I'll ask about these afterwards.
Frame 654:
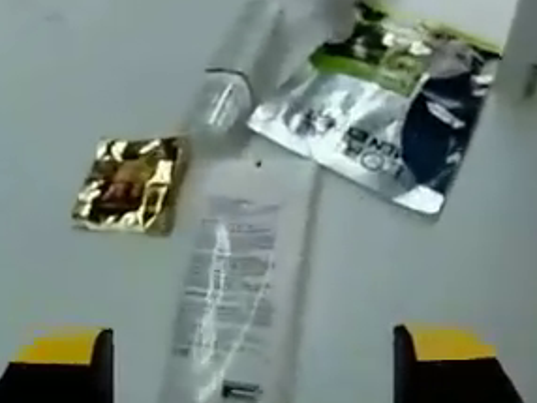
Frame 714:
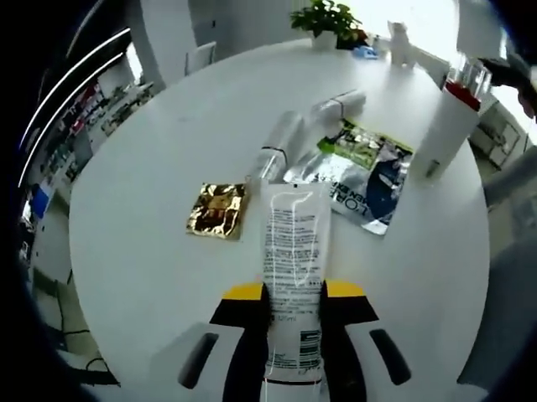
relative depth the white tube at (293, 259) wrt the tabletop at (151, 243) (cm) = -5.0
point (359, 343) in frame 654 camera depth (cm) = 15.9
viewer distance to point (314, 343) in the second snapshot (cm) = 8.2
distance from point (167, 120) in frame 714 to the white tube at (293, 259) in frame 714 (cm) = 44.7
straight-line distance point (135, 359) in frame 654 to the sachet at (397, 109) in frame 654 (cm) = 19.1
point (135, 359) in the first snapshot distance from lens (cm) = 16.6
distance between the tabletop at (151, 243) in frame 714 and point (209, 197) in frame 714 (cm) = 9.3
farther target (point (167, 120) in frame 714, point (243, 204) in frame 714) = point (167, 120) in frame 714
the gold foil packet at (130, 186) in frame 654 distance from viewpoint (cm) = 21.6
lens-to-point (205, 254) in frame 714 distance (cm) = 15.1
